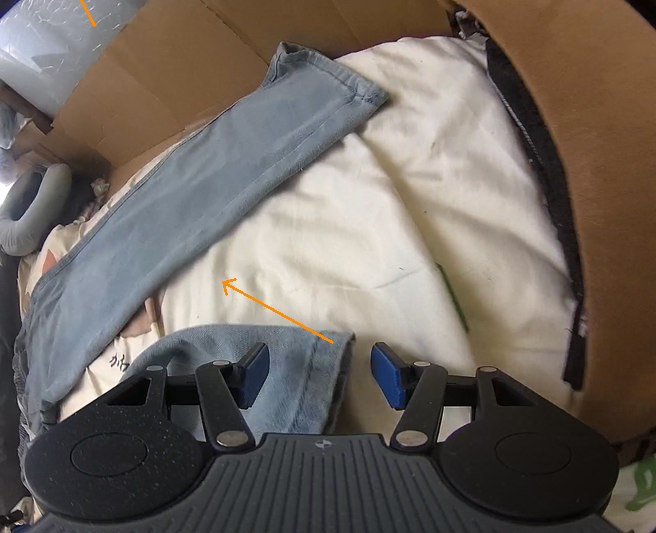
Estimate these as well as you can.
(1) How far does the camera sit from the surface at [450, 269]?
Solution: Approximately 158 mm.
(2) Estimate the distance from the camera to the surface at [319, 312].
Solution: Depth: 186 mm.
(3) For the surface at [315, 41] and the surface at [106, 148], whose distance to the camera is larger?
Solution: The surface at [106, 148], it's more distant.
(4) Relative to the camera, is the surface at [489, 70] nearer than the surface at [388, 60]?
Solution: yep
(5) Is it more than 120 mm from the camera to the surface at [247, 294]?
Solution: yep
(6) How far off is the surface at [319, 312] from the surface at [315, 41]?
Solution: They're about 306 mm apart.
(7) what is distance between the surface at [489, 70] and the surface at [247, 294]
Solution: Best guess: 258 mm.
